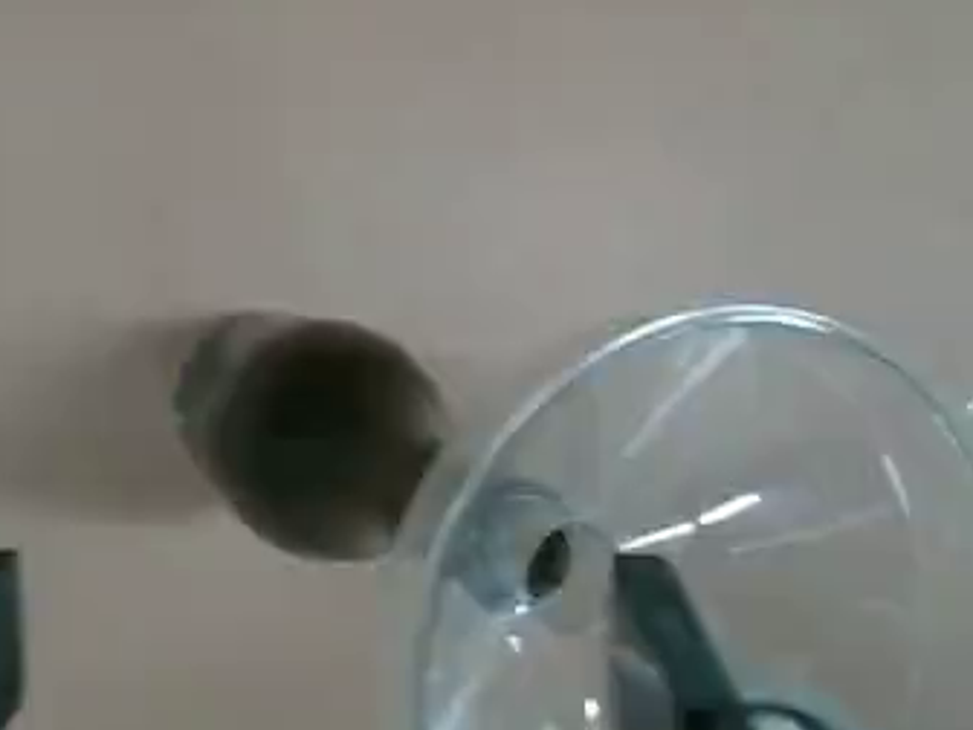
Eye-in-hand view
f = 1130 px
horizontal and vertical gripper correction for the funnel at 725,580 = 11.5 centimeters right, 9.1 centimeters down
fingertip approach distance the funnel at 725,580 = 19.4 centimeters
